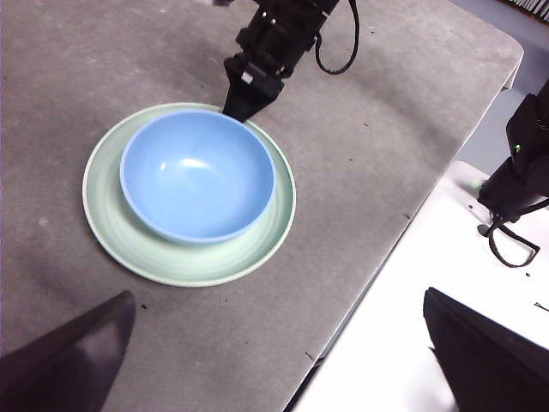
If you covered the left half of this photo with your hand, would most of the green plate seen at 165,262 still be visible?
no
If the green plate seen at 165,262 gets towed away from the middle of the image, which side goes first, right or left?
left
